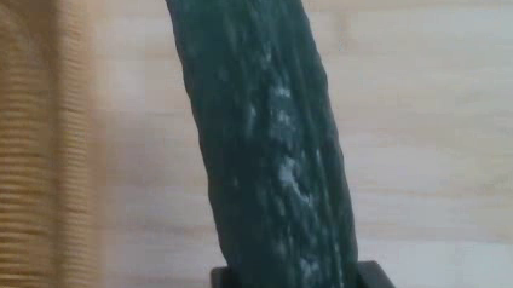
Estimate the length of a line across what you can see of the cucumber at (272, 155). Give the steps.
Actual span: about 3.0 cm
Endpoints: (207, 170), (337, 141)
Span in pixels = sqrt((337 - 207)^2 + (170 - 141)^2) = 133 px
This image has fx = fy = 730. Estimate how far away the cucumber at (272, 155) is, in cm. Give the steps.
Depth = focal length * actual span / span in pixels = 730 * 3.0 / 133 = 16.5 cm
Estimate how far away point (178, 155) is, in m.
0.380
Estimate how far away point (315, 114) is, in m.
0.160
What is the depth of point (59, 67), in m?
0.341
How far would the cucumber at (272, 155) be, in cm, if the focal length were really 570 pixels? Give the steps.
Depth = focal length * actual span / span in pixels = 570 * 3.0 / 133 = 12.9 cm
